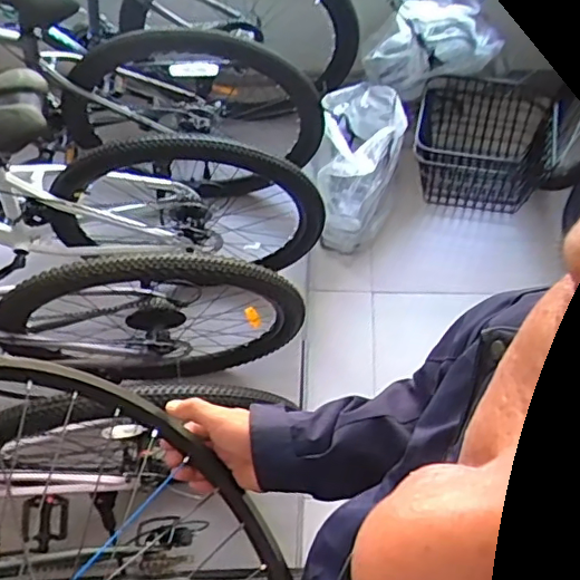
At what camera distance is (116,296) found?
1293 millimetres

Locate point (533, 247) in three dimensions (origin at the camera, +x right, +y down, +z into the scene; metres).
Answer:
(0.626, -0.110, 1.631)

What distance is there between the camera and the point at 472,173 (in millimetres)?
1693

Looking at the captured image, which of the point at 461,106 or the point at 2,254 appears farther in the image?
the point at 461,106

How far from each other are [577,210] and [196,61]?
99.1 cm

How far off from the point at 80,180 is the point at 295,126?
546mm

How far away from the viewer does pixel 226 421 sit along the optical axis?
628 mm

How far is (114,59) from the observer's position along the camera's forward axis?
142.8 cm

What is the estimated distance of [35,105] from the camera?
43.65 inches

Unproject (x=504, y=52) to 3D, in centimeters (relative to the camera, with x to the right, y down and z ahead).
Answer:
(53.5, -59.0, 158.2)

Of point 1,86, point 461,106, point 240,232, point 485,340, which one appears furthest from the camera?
point 461,106

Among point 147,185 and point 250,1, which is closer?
point 147,185

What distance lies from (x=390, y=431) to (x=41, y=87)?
2.979ft

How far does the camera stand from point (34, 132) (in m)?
1.12

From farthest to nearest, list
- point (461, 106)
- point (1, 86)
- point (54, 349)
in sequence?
point (461, 106) → point (54, 349) → point (1, 86)

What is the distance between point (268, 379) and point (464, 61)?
931 mm

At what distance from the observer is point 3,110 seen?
1.10 meters

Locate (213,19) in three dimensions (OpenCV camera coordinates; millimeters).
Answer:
(-194, -685, 1613)

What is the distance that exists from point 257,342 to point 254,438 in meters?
0.86

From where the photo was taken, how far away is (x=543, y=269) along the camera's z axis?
5.343 ft

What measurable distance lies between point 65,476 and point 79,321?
0.31 meters

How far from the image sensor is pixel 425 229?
1.72m

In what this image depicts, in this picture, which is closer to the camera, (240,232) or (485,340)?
(485,340)
